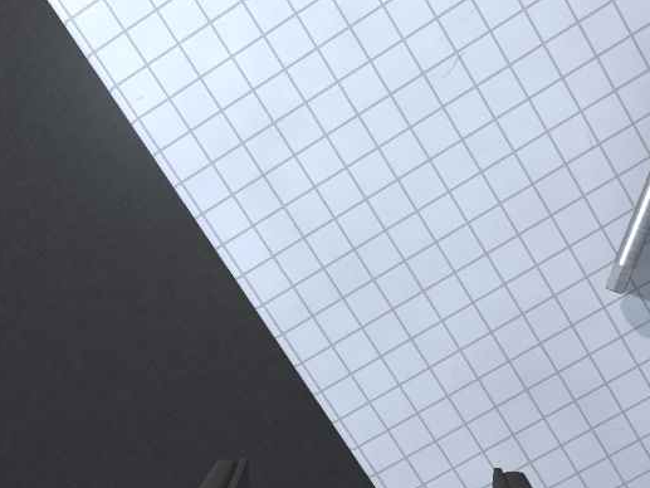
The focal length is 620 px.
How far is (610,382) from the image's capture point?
233mm

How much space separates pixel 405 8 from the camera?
215 millimetres

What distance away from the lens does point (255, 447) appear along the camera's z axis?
946mm

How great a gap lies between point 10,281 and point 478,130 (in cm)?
87.5

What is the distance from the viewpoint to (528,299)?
0.23 m

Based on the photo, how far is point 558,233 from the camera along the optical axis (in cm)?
22.4

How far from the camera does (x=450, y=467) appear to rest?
0.24 meters

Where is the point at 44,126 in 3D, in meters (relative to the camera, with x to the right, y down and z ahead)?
(-0.383, -0.161, 0.883)

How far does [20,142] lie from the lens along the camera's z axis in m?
0.89

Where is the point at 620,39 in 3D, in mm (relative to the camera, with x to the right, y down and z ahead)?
(103, -71, 210)

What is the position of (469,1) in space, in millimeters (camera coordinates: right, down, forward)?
(50, -84, 212)

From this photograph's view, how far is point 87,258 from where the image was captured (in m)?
0.91

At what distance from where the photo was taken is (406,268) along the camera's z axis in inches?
9.12
